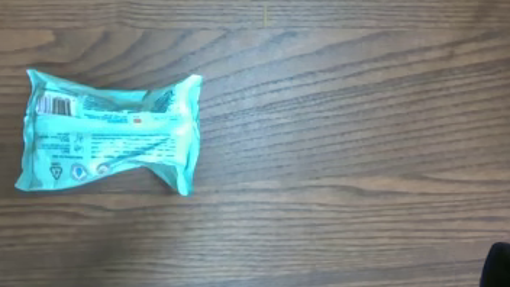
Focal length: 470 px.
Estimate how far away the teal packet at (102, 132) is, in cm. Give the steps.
True size ≈ 12.3 cm
Endpoints: (24, 130), (199, 136)
Size in pixels = √((199 − 24)² + (136 − 130)²) = 175 px
Depth = focal length × true size ÷ size in pixels = 470 × 12.3 ÷ 175 = 33.0 cm
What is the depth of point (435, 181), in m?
0.389
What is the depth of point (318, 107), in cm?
37.8
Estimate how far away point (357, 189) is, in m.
0.378
